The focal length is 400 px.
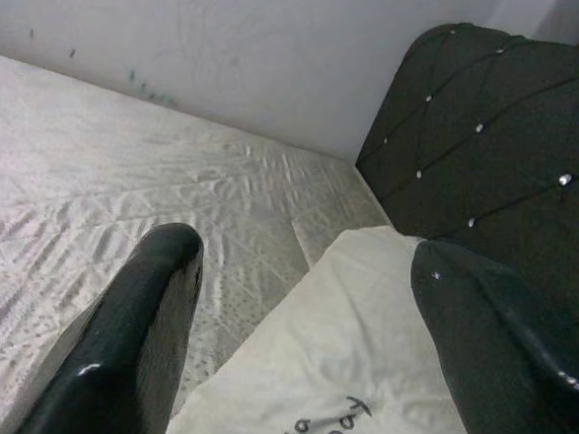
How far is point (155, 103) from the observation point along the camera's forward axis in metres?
1.278

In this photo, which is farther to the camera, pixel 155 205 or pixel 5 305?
pixel 155 205

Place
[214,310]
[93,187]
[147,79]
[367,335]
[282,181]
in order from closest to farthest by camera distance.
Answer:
[367,335], [214,310], [93,187], [282,181], [147,79]

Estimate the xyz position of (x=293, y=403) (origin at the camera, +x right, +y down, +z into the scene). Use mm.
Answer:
(4, 187, 397)

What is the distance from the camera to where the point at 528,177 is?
734mm

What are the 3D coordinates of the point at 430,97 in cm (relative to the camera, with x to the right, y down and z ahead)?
(37.6, -31.8, 107.6)

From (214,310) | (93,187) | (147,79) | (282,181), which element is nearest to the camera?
(214,310)

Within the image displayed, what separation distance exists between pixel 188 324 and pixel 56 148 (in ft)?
2.921

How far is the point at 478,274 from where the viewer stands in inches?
3.03

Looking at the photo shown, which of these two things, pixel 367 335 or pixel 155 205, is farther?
pixel 155 205

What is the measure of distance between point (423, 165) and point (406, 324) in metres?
0.629

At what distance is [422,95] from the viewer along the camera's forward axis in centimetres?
111.5

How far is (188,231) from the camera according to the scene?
3.74 inches

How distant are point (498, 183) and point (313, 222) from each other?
40.2 cm

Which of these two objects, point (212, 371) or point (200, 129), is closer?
point (212, 371)

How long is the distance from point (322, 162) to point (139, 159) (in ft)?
1.988

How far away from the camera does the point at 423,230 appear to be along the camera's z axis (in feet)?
3.187

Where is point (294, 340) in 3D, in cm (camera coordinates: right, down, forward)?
(0.6, 14.1, 45.2)

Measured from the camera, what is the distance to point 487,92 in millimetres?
884

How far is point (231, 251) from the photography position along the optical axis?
29.64 inches

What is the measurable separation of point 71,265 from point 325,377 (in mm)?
406

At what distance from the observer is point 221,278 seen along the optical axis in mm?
678
